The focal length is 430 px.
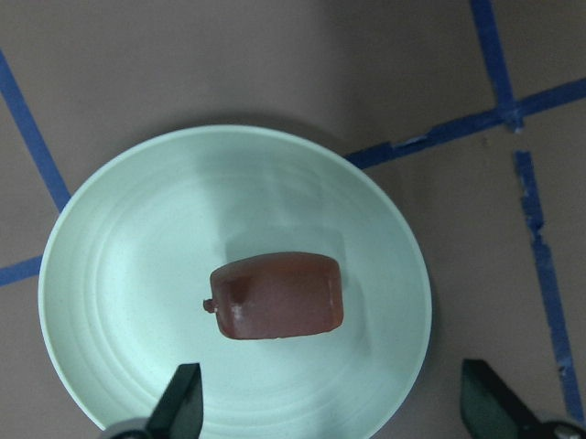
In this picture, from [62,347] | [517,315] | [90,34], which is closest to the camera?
[90,34]

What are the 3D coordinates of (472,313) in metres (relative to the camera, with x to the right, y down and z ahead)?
(0.102, 0.056, 0.254)

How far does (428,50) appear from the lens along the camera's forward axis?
0.698 ft

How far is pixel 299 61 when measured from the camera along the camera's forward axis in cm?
21.4

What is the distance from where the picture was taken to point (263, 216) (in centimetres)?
23.3

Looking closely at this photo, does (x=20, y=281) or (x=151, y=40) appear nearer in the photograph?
(x=151, y=40)

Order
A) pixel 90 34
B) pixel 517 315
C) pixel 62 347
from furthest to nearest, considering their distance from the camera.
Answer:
pixel 517 315 > pixel 62 347 > pixel 90 34

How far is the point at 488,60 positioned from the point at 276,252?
146mm

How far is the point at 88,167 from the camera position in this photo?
9.01 inches

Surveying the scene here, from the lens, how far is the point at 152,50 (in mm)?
212

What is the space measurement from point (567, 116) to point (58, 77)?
0.859 ft

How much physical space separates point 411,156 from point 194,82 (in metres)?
0.119

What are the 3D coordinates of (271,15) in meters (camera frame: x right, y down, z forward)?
(-0.014, -0.099, 0.208)

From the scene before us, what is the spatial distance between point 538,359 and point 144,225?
0.249 m

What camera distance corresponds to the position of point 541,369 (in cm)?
26.6

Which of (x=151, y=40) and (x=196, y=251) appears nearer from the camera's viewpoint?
(x=151, y=40)

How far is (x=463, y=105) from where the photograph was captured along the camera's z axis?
220 mm

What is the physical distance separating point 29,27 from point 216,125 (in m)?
0.106

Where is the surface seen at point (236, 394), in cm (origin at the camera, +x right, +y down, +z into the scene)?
(-3.9, 10.7, 26.0)

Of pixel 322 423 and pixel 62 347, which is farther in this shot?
pixel 322 423

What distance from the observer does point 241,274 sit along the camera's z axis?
197mm

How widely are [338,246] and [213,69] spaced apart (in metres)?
0.113

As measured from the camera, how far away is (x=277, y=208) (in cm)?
23.2
